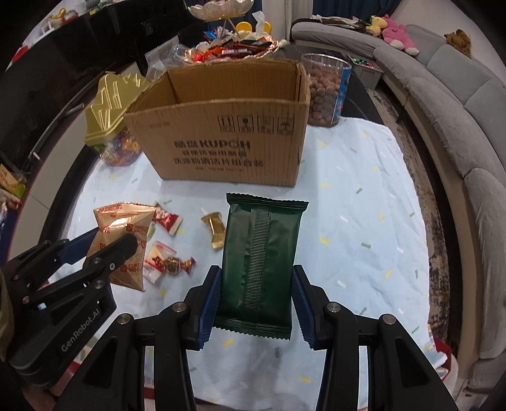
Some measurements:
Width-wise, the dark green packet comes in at 4.3 cm.
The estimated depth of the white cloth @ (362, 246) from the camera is 24.9 cm.
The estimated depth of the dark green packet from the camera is 12.1 cm.
